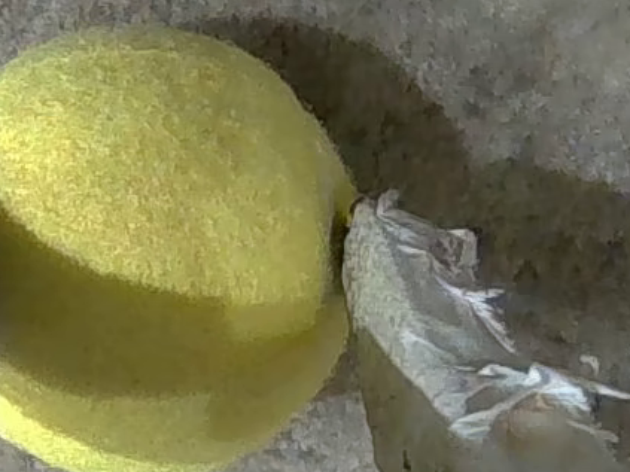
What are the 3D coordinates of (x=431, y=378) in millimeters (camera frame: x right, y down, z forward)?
(11, 15, 102)

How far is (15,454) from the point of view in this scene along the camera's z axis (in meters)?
0.195

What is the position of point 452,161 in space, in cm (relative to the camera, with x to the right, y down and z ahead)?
(2.0, -1.1, 15.7)

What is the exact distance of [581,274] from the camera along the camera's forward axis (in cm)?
15.9

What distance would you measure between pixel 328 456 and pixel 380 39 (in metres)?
0.074

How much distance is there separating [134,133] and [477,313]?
0.167ft

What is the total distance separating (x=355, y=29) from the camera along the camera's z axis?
15.3 cm

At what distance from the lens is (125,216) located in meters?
0.128

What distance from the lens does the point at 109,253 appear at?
12.8cm

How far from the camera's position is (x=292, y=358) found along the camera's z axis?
0.140 metres

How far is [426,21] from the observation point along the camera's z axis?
15.0 cm

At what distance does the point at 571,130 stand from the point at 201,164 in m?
0.055

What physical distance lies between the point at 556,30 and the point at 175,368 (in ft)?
0.235

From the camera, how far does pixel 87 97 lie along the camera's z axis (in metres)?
0.132

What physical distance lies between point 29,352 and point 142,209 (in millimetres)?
26

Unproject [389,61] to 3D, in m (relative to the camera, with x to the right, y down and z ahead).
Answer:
(0.010, -0.026, 0.154)

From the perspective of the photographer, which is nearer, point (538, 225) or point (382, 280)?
point (382, 280)

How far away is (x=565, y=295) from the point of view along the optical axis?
161 millimetres
